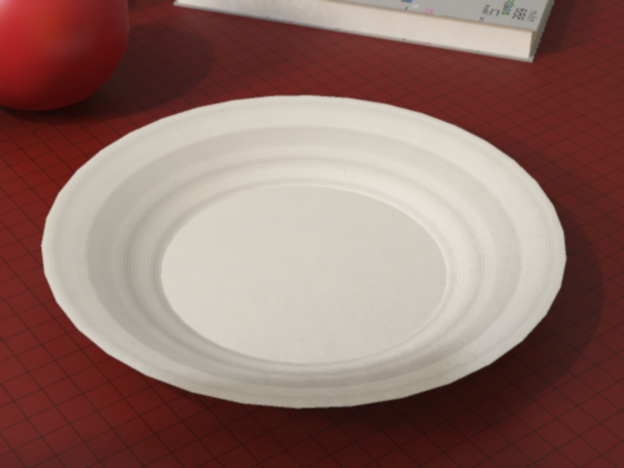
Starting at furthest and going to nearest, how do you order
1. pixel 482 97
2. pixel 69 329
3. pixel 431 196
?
pixel 482 97, pixel 431 196, pixel 69 329

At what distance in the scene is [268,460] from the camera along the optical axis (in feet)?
1.138

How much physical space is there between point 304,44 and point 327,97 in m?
0.088

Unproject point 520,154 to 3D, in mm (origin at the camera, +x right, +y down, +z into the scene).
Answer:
(82, -31, 479)

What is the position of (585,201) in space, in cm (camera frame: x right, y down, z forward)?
(10.2, -1.2, 45.4)

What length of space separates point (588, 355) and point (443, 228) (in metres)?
0.072

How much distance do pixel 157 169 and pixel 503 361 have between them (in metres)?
0.145

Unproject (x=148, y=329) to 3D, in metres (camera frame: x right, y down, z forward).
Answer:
(-0.050, 0.029, 0.375)

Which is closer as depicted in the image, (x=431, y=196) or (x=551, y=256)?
(x=551, y=256)

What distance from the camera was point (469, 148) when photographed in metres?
0.446

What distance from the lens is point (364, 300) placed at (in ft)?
1.308

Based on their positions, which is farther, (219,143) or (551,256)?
(219,143)

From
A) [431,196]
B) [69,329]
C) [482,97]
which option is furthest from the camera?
[482,97]

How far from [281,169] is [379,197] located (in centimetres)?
3.9

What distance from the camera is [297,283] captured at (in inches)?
15.97

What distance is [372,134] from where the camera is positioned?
0.460 meters

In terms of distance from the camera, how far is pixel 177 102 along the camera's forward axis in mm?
507

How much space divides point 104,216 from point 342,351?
98 mm

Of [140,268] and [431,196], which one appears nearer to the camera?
[140,268]

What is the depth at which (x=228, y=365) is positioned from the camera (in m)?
0.365

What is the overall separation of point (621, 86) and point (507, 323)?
0.195m

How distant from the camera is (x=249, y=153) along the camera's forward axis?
1.497 ft

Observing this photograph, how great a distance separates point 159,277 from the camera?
16.00 inches
